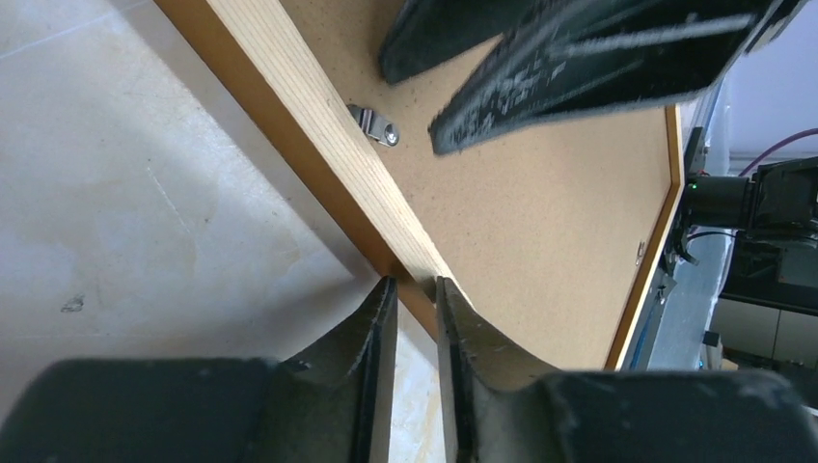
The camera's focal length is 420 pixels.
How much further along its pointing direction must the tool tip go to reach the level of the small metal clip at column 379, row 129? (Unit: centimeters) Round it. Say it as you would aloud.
Three centimetres.
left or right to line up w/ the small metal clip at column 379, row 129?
Left.
